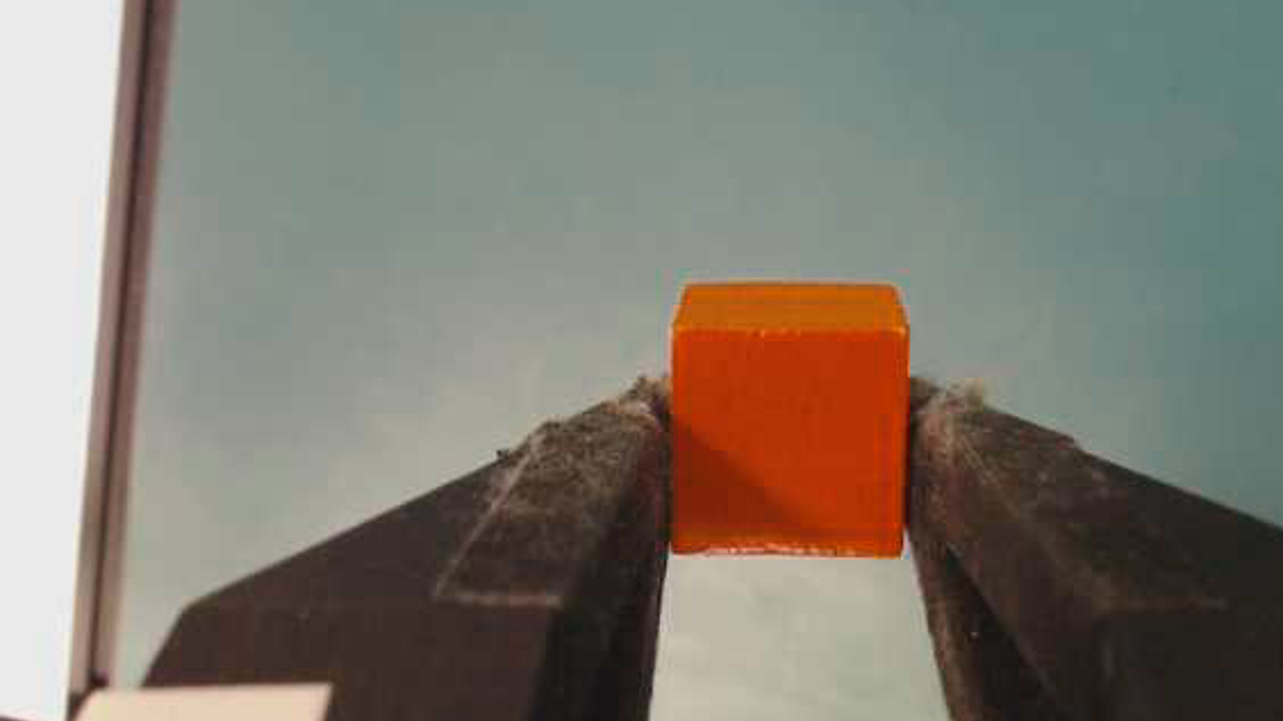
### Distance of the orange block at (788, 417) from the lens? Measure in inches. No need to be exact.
5 inches

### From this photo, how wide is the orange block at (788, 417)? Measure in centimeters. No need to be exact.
2 centimeters

